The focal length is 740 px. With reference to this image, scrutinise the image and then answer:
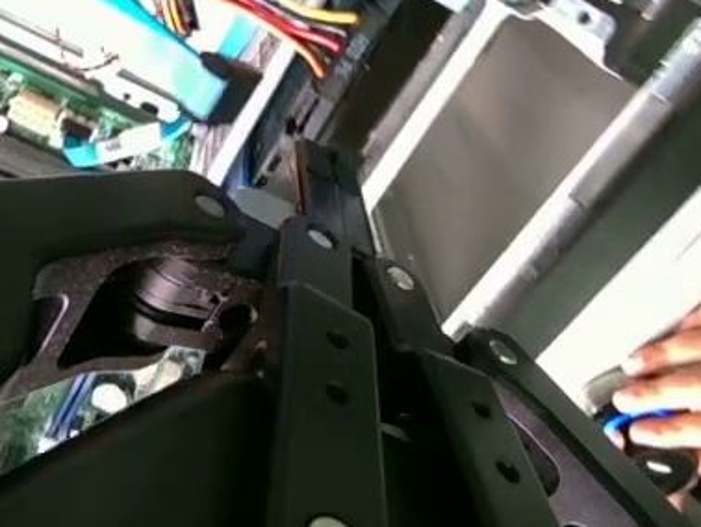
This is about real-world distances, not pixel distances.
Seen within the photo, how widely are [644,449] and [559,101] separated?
0.274 m

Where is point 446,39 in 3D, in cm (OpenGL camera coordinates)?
(2.3, 5.5, -18.2)

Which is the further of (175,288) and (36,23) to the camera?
(36,23)

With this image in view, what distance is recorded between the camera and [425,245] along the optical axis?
0.300 metres

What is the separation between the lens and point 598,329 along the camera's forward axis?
1.466ft

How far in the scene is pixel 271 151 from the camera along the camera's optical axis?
0.192 metres

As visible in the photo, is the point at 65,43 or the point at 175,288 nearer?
the point at 175,288

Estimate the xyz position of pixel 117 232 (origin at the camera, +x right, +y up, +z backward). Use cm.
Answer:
(-3.1, 0.4, -9.4)

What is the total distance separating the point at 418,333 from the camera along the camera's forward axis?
0.117 m

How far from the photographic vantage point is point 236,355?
10.2 centimetres

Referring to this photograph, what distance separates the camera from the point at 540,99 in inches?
10.31

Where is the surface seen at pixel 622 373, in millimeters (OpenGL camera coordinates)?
(160, -65, -460)

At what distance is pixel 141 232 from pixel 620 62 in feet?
0.419

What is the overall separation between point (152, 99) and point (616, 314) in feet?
0.943

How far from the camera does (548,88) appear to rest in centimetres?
25.9

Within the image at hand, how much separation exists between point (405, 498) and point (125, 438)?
0.111 ft

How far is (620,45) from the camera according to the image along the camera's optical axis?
0.177 meters

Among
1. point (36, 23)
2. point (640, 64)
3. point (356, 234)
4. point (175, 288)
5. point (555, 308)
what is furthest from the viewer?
point (36, 23)

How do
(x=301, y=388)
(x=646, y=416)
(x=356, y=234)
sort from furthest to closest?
(x=646, y=416) → (x=356, y=234) → (x=301, y=388)

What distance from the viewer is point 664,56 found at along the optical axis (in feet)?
0.572

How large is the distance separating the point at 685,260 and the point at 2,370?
0.418 meters

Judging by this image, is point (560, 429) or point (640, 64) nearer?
point (560, 429)

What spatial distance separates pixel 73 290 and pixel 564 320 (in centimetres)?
15.0
